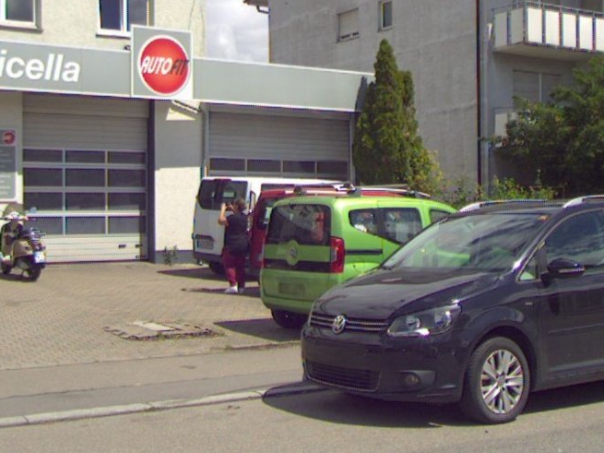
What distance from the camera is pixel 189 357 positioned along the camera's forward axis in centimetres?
929

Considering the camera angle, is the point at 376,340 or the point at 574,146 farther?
the point at 574,146

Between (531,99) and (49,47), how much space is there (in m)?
12.5

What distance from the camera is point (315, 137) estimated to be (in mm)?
22848

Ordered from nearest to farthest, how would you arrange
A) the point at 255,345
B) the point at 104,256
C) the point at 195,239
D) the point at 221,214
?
1. the point at 255,345
2. the point at 221,214
3. the point at 195,239
4. the point at 104,256

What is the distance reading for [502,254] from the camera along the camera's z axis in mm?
7294

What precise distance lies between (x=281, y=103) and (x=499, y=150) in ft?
20.6

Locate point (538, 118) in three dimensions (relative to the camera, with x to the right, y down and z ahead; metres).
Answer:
(6.16, -2.74, 24.30)

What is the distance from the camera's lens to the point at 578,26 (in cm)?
2681

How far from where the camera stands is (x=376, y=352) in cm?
676

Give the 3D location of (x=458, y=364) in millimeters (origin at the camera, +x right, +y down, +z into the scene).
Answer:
(1098, 941, 6589)

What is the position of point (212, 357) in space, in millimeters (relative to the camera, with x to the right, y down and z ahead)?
(-915, 1262, 9133)

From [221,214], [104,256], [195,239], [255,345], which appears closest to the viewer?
[255,345]

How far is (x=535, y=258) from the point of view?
7105 mm

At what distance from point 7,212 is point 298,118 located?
8.08 metres

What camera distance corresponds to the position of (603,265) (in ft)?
25.1

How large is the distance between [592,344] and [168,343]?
15.5 feet

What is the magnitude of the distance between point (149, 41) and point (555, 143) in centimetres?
1113

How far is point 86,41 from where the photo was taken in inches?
730

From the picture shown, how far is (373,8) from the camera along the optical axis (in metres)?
30.3

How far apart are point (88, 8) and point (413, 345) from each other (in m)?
14.7

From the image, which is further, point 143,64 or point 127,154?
point 127,154

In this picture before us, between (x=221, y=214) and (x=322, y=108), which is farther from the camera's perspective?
(x=322, y=108)
